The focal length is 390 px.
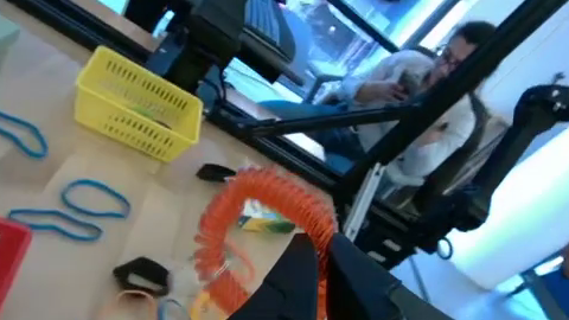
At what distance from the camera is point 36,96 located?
17.83 inches

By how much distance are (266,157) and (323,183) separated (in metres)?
0.130

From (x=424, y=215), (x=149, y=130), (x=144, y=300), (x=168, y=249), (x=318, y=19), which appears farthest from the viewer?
(x=318, y=19)

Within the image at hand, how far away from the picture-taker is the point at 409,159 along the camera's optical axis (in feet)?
4.277

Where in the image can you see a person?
(432, 68)

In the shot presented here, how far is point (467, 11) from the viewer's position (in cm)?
278.5

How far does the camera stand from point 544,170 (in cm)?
291.1

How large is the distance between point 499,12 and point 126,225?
292.6 centimetres

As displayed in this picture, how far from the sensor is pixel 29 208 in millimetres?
350

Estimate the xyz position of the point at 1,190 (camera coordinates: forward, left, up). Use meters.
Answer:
(0.345, 0.261, -0.028)

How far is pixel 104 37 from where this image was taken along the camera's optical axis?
604 mm

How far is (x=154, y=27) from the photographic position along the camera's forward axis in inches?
35.89

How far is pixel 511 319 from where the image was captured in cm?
324.9

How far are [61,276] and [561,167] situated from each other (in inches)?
133.05

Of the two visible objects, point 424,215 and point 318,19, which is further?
point 318,19

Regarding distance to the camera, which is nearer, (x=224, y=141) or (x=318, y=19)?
(x=224, y=141)

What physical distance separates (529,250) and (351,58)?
224.4cm

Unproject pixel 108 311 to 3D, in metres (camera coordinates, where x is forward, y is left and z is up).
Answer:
(0.328, 0.156, -0.134)
